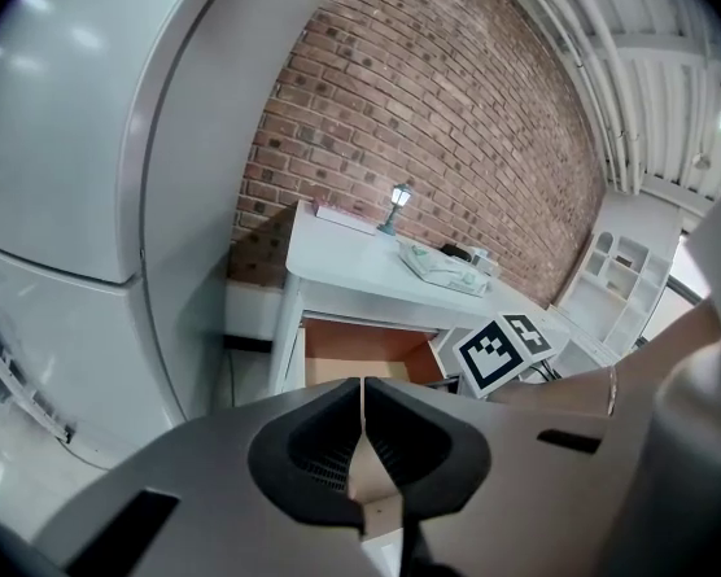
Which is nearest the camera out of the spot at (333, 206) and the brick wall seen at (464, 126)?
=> That's the spot at (333, 206).
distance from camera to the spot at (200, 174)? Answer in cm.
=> Estimated at 23.7 cm.
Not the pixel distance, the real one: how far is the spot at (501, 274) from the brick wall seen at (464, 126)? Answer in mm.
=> It's about 1026 mm.
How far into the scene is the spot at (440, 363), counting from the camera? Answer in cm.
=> 38.4 cm from the camera.
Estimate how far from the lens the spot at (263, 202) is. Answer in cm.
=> That's 62.7 cm.
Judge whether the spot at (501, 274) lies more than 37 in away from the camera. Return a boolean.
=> true
